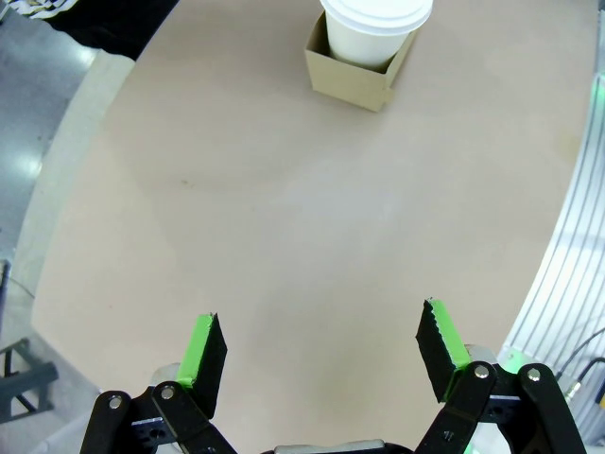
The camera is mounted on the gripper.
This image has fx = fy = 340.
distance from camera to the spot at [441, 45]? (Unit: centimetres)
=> 37.0 cm, roughly.
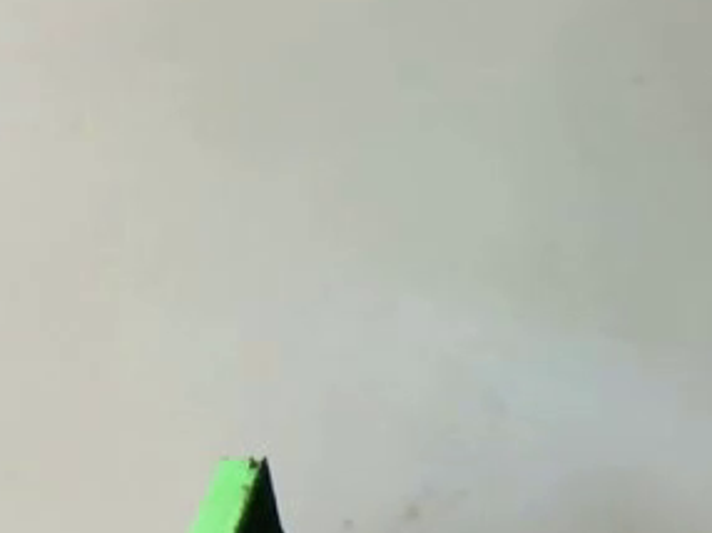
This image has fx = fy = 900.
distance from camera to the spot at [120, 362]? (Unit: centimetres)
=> 39.0 cm, roughly.
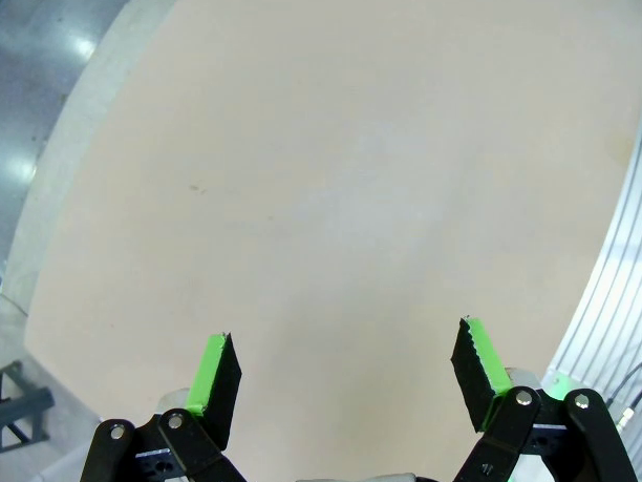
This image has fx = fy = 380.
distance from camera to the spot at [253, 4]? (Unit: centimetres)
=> 39.9 cm, roughly.
